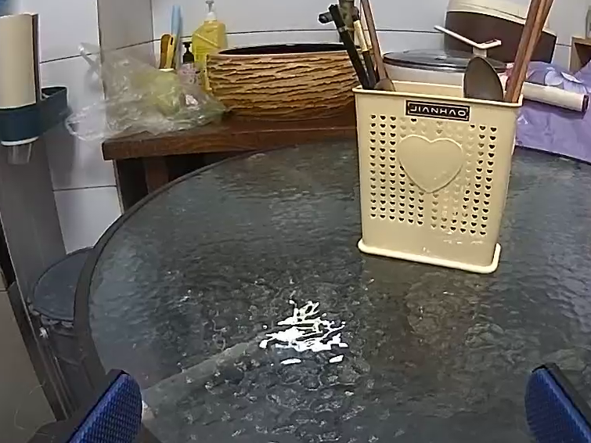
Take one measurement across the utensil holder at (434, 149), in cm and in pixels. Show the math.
Real size ≈ 13.0 cm
Edge pixels: (359, 164), (507, 185)
Size in pixels = √((507 − 359)² + (185 − 164)²) = 149 px
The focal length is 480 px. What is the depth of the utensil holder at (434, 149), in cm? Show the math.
Distance = focal length × real size / size in pixels = 480 × 13.0 / 149 = 41.9 cm
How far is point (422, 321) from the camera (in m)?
0.362
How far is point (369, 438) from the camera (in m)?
0.257
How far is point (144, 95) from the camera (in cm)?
92.8
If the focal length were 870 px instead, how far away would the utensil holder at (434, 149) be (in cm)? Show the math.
Distance = focal length × real size / size in pixels = 870 × 13.0 / 149 = 75.9 cm
